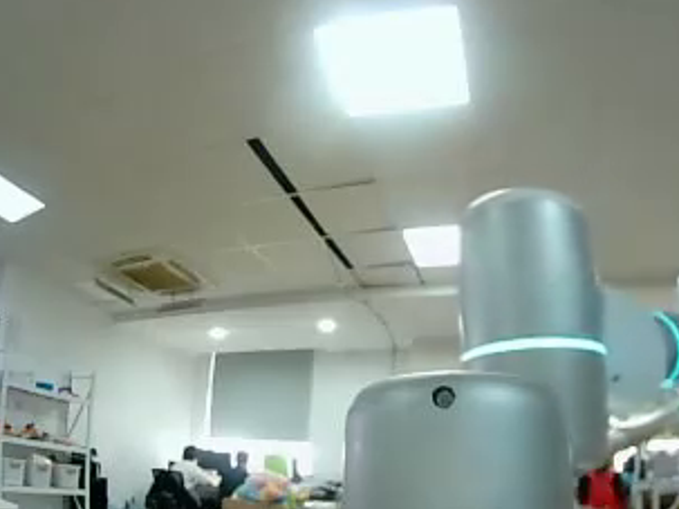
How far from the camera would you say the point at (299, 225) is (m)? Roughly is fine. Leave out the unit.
3.5
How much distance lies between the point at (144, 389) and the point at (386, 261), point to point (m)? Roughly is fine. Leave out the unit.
3.6
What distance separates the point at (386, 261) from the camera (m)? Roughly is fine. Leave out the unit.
3.9
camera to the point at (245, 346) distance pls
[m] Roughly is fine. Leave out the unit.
5.9
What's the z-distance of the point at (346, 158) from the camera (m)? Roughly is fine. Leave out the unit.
2.7
